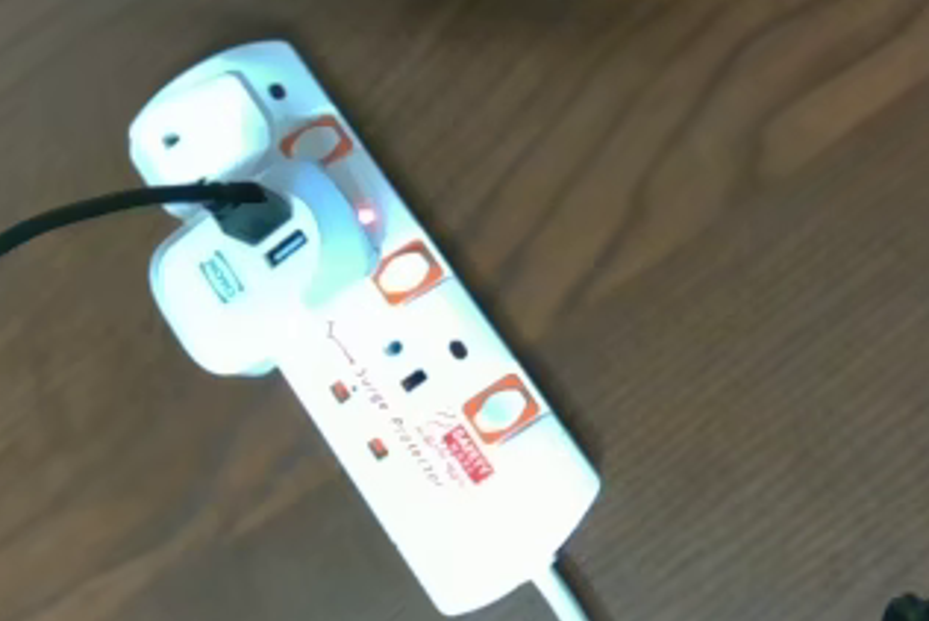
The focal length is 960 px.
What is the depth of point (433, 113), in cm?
33.7
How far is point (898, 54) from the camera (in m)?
0.303
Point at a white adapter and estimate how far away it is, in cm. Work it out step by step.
Location: (336, 301)
Edge pixels: (162, 89), (517, 584)
Apparent span = sqrt((517 - 162)**2 + (584 - 89)**2) = 609 px
Real span ~ 20.4 cm
Distance from the camera = focal length * real span / apparent span = 960 * 20.4 / 609 = 32.2 cm
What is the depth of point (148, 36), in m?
0.365
